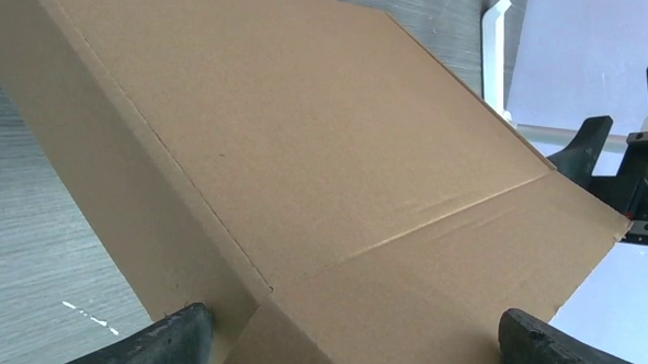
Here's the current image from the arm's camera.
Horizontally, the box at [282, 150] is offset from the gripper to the left.
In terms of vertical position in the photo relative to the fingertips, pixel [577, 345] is further down.
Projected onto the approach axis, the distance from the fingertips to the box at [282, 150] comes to 56 millimetres.
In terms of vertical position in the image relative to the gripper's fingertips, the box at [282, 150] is further up.
